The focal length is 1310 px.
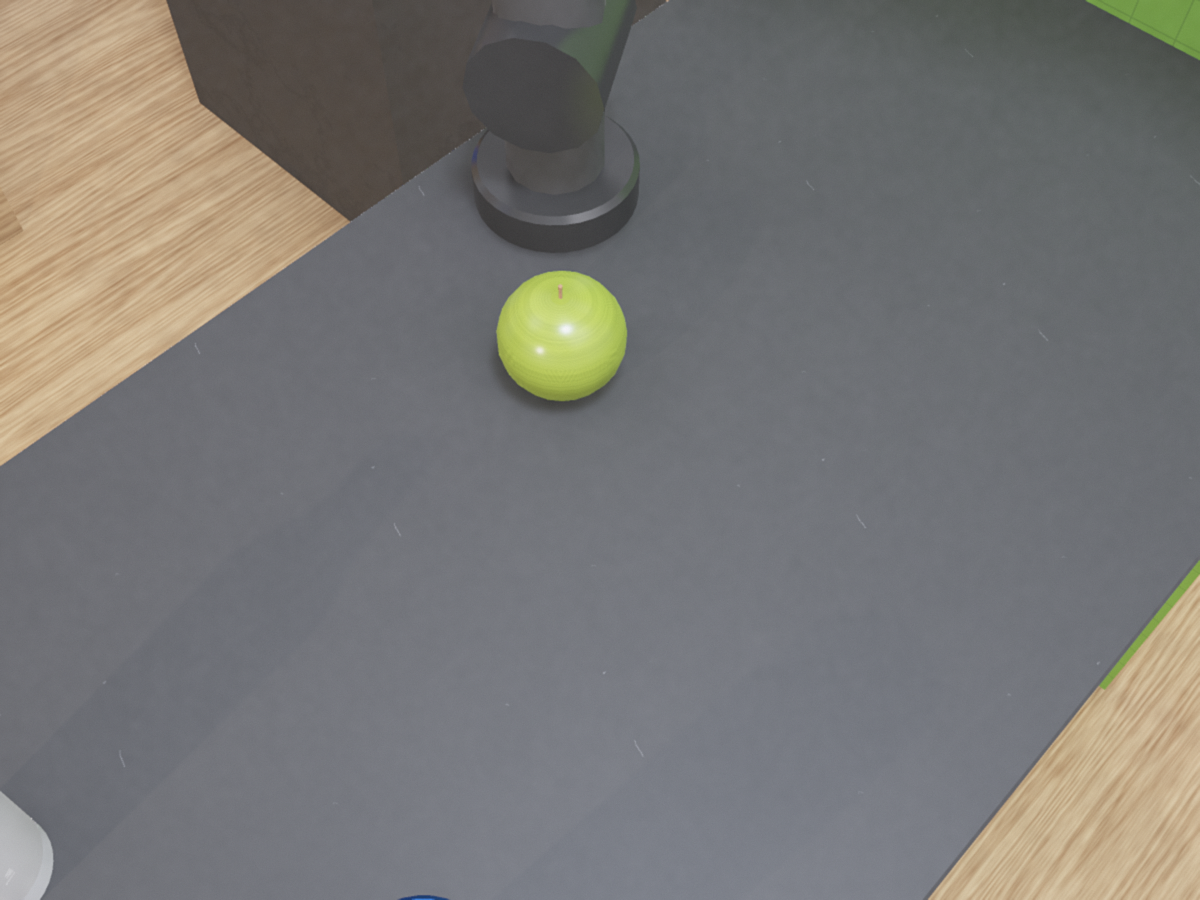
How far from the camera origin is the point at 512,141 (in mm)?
823

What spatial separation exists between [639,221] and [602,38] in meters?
0.156

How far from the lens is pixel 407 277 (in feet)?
2.890

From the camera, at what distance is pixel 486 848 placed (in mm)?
672

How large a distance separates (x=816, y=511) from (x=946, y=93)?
38.5 cm

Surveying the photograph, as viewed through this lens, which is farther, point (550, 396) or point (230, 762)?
point (550, 396)

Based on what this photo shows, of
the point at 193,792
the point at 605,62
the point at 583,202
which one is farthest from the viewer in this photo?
the point at 583,202

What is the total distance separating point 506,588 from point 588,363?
14.1 cm

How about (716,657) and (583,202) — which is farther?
(583,202)

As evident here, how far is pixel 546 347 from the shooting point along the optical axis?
77.0 cm

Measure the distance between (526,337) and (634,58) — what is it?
1.092 feet

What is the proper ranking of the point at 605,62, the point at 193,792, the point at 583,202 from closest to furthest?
the point at 193,792
the point at 605,62
the point at 583,202

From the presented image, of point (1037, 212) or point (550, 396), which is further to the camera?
point (1037, 212)

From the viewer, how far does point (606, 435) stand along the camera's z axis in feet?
2.662

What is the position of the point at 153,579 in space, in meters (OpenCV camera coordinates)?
(-0.257, 0.075, 0.755)

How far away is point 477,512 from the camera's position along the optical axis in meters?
0.781

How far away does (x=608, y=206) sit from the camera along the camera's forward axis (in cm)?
87.2

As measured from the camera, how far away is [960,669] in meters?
0.727

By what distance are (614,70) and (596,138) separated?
0.208 feet

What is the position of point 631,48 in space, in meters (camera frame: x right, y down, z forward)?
(0.024, -0.308, 1.008)

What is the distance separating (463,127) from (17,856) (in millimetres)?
1377

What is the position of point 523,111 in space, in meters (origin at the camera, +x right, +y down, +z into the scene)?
(-0.047, -0.206, 0.800)

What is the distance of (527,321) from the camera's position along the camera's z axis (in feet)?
2.540
